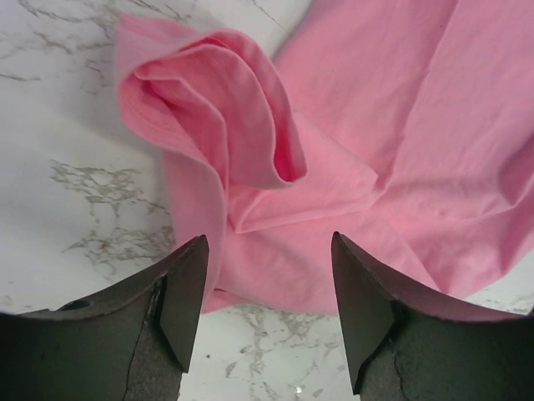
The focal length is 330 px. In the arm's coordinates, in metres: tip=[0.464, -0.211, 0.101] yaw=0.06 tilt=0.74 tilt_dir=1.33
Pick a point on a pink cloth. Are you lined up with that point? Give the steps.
Pink cloth: pixel (401, 150)
Where the gripper would land if it went straight down: (245, 216)
Offset right in the picture ≈ 0.138 m
Offset up in the picture ≈ 0.038 m
Picture right, in the arm's axes = (cos(yaw), sin(yaw)) = (cos(0.06), sin(0.06)) = (0.998, 0.060)
Picture up, in the arm's axes = (-sin(yaw), cos(yaw)) = (-0.060, 0.998)
Move = offset right × picture right + offset up × picture up = 0.138 × (0.998, 0.060) + 0.038 × (-0.060, 0.998) = (0.135, 0.046) m
New position = tip + move = (0.464, -0.211) + (0.135, 0.046) = (0.599, -0.165) m
Distance to move = √(0.135² + 0.046²) = 0.143 m
Lined up (within 0.02 m)? 0.143 ≥ 0.02, so no
